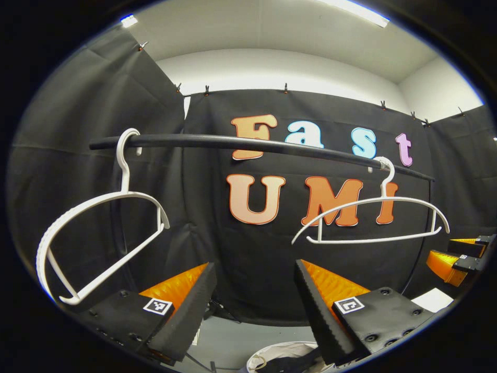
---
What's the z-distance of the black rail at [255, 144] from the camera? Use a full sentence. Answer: Looking through the camera, the black rail at [255, 144] is about 226 mm away.
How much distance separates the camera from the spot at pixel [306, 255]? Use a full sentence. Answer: From where the picture was taken, the spot at pixel [306, 255] is about 935 mm away.
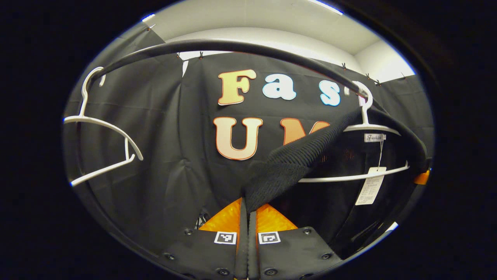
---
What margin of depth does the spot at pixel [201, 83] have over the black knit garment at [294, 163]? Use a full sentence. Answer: Depth-wise, the spot at pixel [201, 83] exceeds the black knit garment at [294, 163] by 788 mm.
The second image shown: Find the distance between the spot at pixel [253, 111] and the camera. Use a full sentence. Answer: The picture puts the spot at pixel [253, 111] at a depth of 837 mm.
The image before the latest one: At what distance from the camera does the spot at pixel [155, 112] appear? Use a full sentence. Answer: Looking through the camera, the spot at pixel [155, 112] is about 782 mm away.
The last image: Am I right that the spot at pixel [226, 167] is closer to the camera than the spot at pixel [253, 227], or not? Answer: No.
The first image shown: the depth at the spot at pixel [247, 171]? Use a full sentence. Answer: In camera coordinates, the spot at pixel [247, 171] has a depth of 1012 mm.
